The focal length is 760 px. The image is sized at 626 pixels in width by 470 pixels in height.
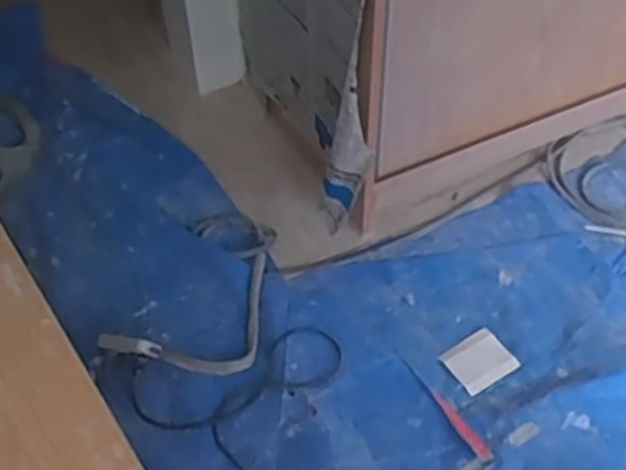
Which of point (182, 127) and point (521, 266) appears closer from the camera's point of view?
point (521, 266)

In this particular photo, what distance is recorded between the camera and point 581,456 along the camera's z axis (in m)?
1.26

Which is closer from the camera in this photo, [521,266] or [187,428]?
[187,428]

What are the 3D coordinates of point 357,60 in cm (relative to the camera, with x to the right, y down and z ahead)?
(7.5, -29.2, 131.6)

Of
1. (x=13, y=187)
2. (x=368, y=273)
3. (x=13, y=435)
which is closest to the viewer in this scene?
(x=13, y=435)

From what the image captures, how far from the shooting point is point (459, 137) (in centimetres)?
164.3

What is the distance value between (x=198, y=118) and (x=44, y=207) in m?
0.43

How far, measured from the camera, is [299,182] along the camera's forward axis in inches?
69.57

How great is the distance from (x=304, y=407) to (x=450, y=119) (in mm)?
676

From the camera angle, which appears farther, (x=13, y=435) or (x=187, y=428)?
(x=187, y=428)

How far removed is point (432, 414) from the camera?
1.31 meters

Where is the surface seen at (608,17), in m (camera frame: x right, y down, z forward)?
(0.641, -0.468, 1.709)

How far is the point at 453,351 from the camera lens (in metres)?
1.40

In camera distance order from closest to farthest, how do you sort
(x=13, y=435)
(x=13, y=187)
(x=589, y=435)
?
(x=13, y=435) < (x=589, y=435) < (x=13, y=187)

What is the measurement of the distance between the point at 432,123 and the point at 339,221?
28.2cm

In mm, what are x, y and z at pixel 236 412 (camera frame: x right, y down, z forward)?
(-134, 310, 1315)

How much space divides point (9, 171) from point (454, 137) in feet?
3.26

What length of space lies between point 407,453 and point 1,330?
781 millimetres

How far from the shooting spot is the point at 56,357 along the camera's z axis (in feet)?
2.15

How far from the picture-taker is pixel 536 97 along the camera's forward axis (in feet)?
5.58

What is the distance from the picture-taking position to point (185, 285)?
1518mm

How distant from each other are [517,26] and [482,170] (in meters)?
0.33

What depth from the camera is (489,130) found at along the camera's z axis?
5.511 ft
